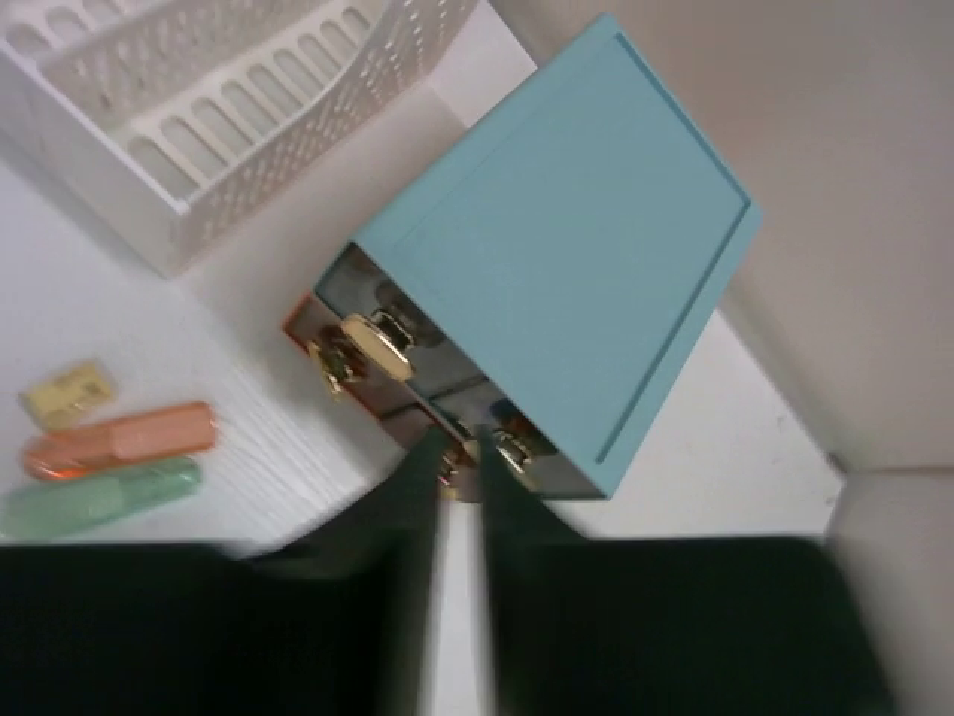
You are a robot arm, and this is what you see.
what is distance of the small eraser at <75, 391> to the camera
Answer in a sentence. The depth at the small eraser at <75, 391> is 28.9 centimetres.
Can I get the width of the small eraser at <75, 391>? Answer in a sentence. The width across the small eraser at <75, 391> works out to 2.4 centimetres.
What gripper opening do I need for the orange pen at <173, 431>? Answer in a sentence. Width-wise, the orange pen at <173, 431> comes in at 2.3 centimetres.
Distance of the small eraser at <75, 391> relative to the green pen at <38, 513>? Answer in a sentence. The Euclidean distance from the green pen at <38, 513> to the small eraser at <75, 391> measures 5.9 centimetres.
